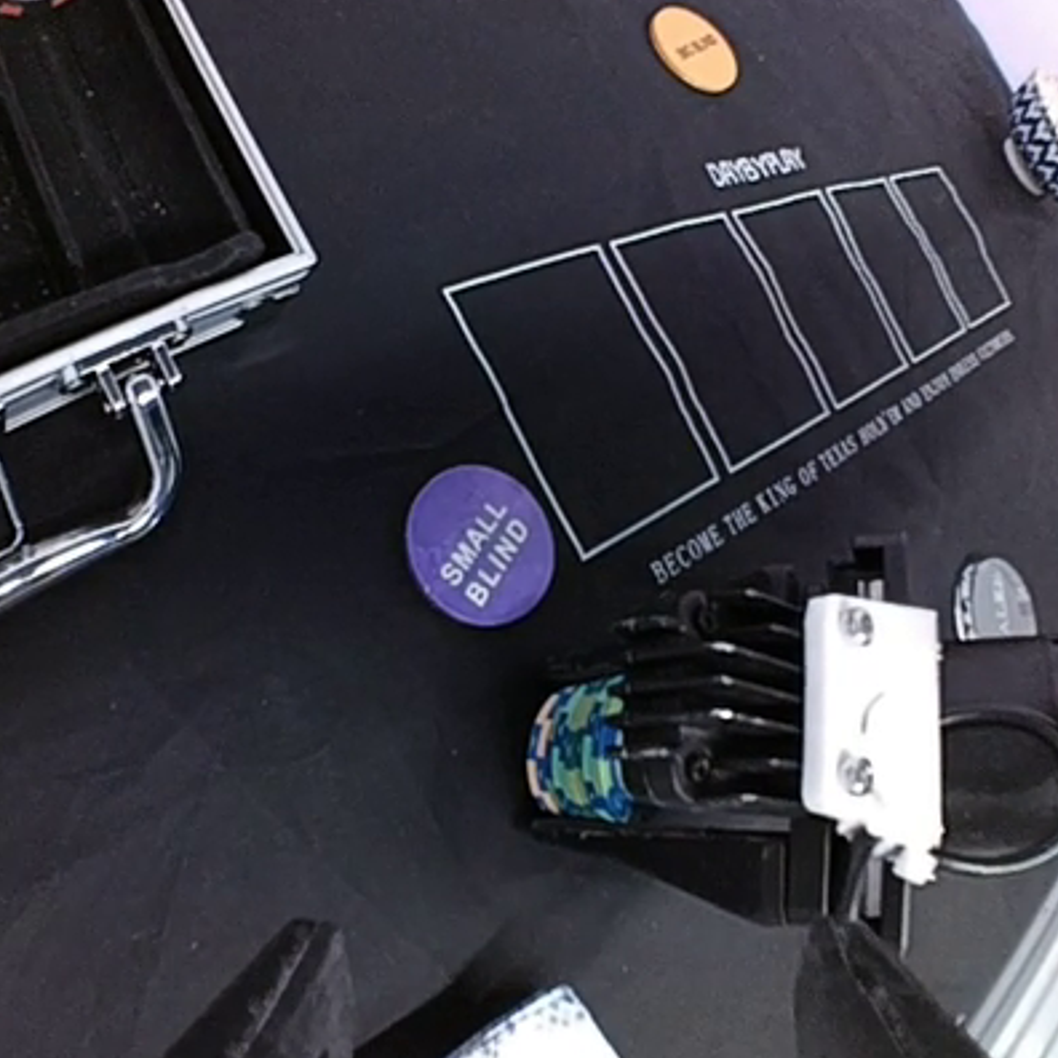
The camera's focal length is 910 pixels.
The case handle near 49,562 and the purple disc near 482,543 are 11.9 centimetres apart.
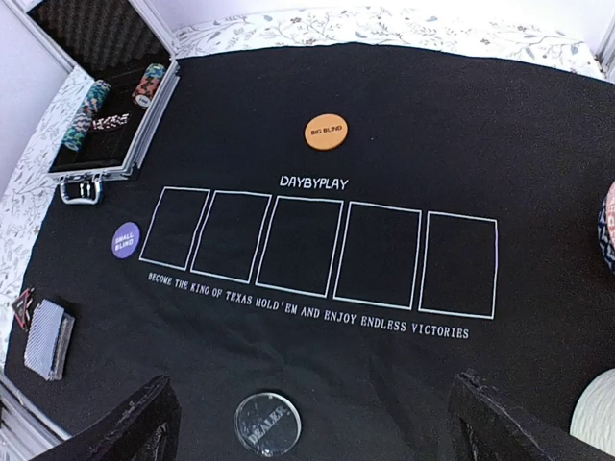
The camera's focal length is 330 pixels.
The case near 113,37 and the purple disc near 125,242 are 33.8 centimetres apart.
